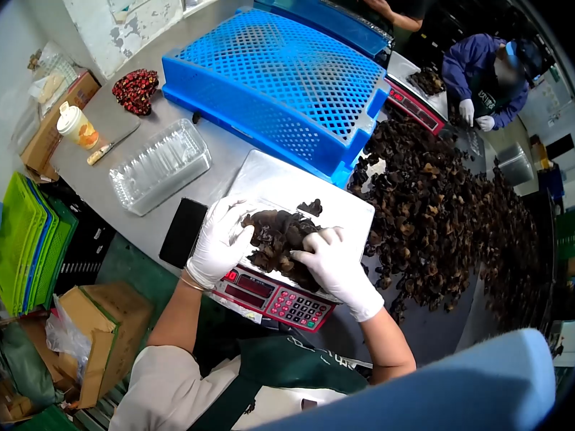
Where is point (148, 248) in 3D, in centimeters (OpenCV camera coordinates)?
(-32.9, 7.8, 44.5)

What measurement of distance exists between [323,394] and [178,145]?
0.554 metres

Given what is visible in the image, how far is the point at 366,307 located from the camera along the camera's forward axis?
11.91 inches

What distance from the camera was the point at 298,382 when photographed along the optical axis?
21.5 cm

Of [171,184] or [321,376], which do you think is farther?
[171,184]

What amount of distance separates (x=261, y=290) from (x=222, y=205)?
0.671 feet

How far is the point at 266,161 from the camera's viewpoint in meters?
0.430

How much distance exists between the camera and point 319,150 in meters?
0.465

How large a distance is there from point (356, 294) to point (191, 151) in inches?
17.42

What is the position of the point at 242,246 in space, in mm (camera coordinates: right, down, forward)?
(-64, 45, 309)

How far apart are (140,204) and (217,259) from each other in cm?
26.9

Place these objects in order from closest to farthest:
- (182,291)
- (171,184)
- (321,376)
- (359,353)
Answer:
(321,376)
(182,291)
(171,184)
(359,353)

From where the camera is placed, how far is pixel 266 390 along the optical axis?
7.78 inches

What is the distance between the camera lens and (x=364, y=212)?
17.47 inches

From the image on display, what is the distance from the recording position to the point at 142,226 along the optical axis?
0.461m

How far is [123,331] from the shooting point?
691 mm

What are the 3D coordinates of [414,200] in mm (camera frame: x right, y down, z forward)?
(339, -40, 520)

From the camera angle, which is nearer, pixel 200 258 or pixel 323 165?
pixel 200 258

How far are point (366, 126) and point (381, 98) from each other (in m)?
0.145

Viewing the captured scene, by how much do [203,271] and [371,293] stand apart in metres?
0.254

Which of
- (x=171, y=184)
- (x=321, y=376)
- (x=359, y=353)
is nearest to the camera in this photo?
(x=321, y=376)

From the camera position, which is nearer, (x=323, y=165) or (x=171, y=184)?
(x=171, y=184)

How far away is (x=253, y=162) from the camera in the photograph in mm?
425
